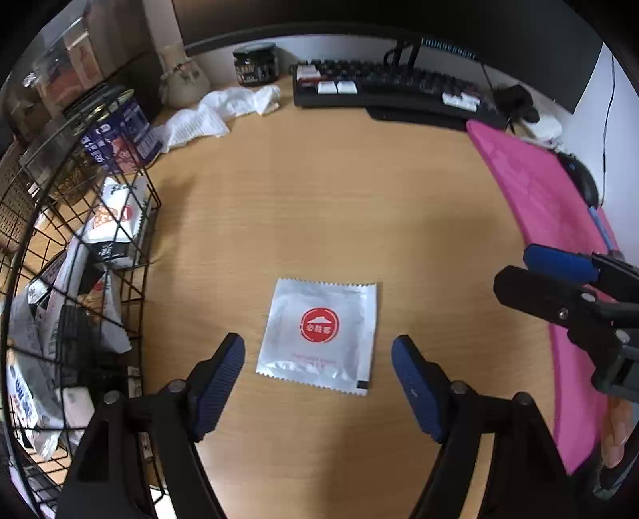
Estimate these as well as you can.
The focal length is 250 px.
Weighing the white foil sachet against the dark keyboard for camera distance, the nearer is the white foil sachet.
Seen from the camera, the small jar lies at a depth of 24.4 cm.
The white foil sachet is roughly 6.3 cm across.
